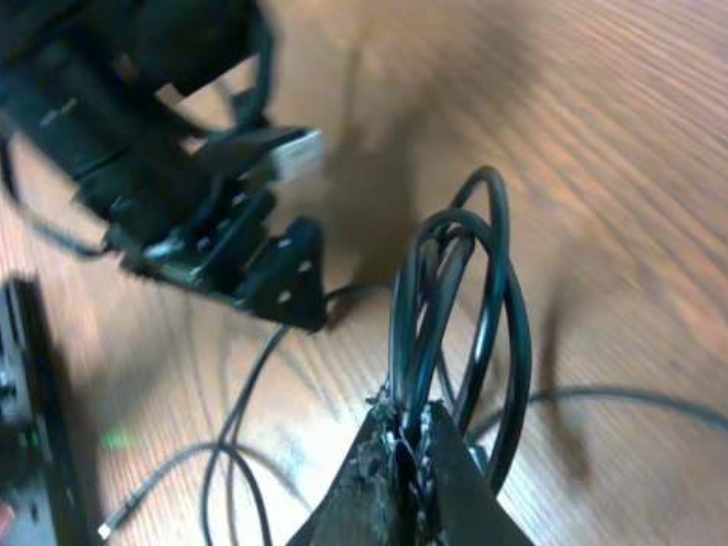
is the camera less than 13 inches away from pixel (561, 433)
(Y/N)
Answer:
Y.
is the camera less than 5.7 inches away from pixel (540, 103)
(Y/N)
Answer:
N.
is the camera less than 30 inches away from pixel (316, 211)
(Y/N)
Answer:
Y.
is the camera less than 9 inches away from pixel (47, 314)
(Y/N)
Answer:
N.
